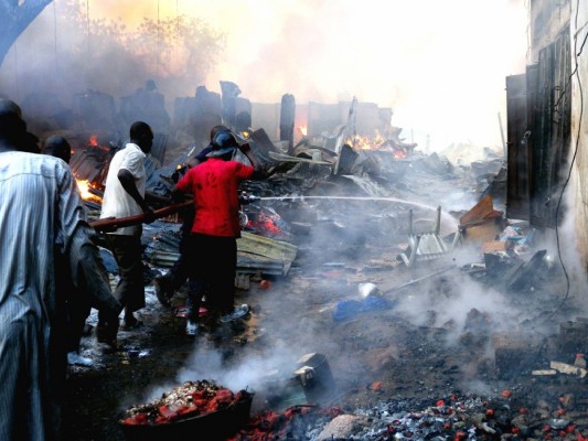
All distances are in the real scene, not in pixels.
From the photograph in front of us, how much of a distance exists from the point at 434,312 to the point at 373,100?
1625 inches

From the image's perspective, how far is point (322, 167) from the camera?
54.4 feet

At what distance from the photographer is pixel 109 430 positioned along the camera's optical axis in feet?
12.1

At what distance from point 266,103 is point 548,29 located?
31334 millimetres

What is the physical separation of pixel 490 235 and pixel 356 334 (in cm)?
496

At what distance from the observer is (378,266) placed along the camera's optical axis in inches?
363

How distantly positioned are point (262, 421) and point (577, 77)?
5281 mm

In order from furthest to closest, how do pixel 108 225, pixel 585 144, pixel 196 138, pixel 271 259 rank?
pixel 196 138 → pixel 271 259 → pixel 585 144 → pixel 108 225

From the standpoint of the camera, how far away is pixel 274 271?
8.07m

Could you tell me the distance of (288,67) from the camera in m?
40.7

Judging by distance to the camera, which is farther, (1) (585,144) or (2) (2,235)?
(1) (585,144)

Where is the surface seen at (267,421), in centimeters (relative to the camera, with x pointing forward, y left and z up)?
(345, 17, -132)

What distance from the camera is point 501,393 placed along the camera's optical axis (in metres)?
3.83

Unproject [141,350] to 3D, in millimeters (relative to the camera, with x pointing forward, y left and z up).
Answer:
(5174, 1491, -1270)

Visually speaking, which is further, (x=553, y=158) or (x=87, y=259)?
(x=553, y=158)

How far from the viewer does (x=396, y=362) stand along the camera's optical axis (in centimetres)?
472

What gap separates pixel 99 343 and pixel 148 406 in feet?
6.49

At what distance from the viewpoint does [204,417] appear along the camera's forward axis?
3.15 m

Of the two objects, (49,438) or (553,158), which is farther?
(553,158)

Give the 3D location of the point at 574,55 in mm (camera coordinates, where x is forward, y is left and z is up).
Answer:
(6223, -3336, 1963)

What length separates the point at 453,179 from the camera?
85.8ft

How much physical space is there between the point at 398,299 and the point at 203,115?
62.1ft

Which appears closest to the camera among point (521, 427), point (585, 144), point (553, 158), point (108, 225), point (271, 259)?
point (521, 427)
